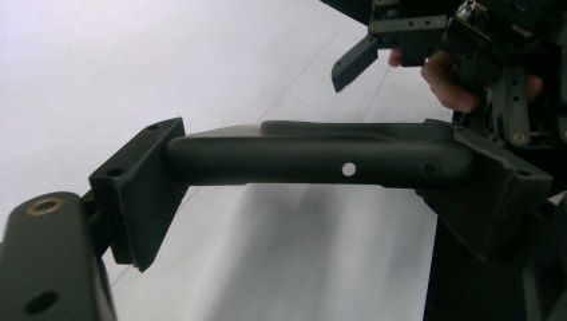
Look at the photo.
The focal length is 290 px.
Question: Compute the depth of the case at (314, 161) in camera coordinates. (in mm) A rough figure will do.
Answer: ~80 millimeters.

Question: In terms of distance to the camera, which is greater: pixel (248, 253) or pixel (118, 59)?
Answer: Pixel (118, 59).

Question: Report the depth value at pixel (405, 82). (in mm) A rough figure will do.
Answer: ~417 millimeters.

Question: I'd like the distance from the camera to pixel (272, 290). (in mm) A rough figure will do.
Answer: ~202 millimeters.

